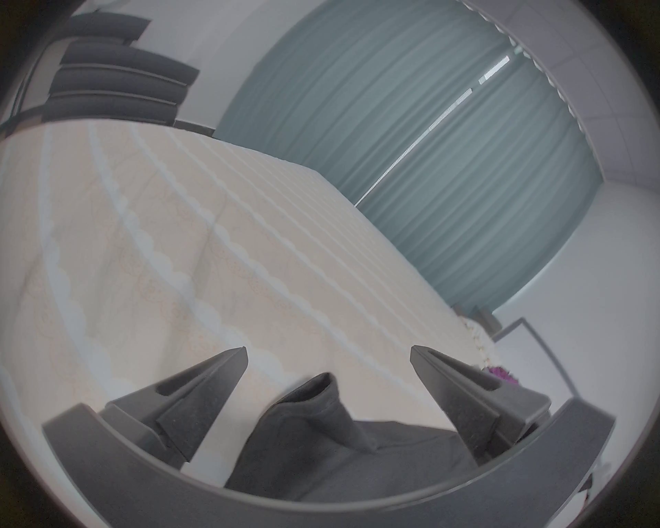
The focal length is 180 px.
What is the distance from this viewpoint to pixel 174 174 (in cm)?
17.3

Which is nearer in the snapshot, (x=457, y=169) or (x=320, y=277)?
(x=320, y=277)

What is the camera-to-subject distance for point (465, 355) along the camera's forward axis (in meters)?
0.57

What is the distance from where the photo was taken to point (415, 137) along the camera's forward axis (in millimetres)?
1069

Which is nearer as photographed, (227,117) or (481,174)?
(481,174)

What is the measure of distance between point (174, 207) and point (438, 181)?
59.09 inches

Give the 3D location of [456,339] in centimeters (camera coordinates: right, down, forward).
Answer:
(53.6, 31.8, 62.5)

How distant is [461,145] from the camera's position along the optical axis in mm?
984

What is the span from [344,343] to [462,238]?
1.52m

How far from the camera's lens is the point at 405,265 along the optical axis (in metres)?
0.90

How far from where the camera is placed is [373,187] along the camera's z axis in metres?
1.27

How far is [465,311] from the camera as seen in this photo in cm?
143.4

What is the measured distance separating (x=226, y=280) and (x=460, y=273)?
1.72 m

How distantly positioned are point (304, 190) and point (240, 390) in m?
0.55

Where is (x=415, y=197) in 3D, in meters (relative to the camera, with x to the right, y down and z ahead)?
(0.650, -0.509, 1.224)

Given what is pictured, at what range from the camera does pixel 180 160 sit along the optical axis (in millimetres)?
198

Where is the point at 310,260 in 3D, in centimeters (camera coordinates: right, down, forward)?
(-2.9, -0.6, 26.7)

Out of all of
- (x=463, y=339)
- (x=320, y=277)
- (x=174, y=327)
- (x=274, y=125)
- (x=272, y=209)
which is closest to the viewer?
(x=174, y=327)

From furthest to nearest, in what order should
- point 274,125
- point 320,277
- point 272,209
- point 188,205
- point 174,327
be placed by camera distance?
point 274,125
point 272,209
point 320,277
point 188,205
point 174,327

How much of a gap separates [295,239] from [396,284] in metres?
0.36

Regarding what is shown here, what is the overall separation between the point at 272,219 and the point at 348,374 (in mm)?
238

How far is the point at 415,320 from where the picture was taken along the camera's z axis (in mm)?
407

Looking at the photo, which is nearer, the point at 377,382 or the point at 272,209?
the point at 377,382
